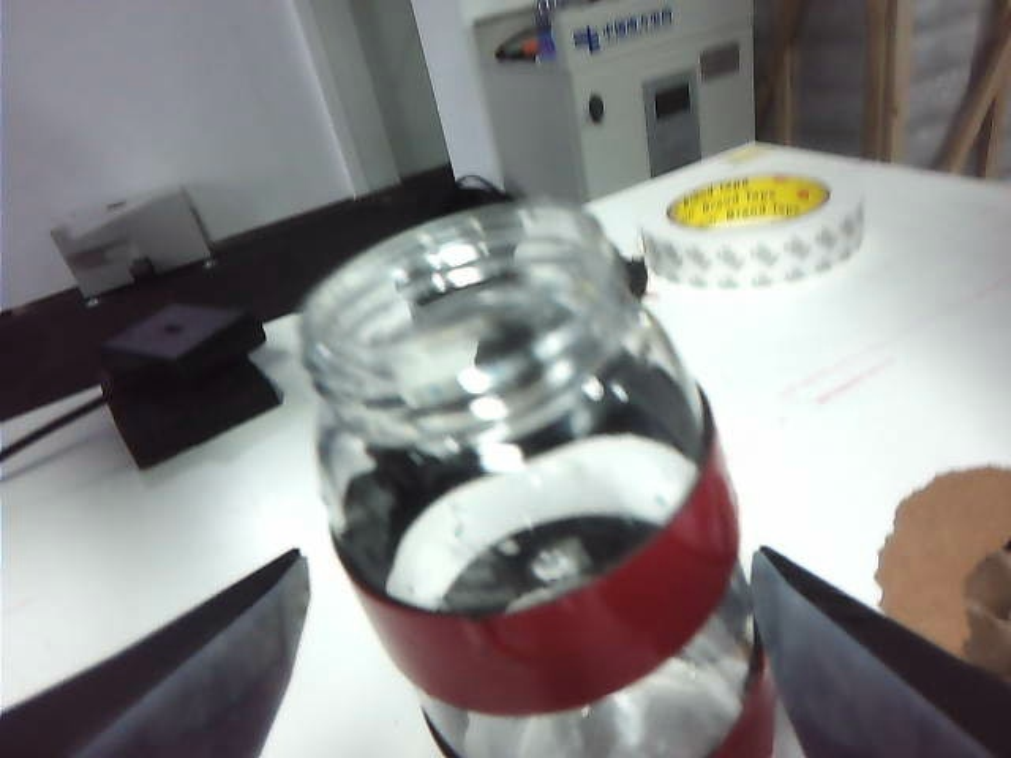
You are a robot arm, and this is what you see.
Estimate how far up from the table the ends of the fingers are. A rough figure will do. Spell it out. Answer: Nine centimetres
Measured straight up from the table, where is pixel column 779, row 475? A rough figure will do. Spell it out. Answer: Zero centimetres
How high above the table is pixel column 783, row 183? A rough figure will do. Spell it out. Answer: Two centimetres
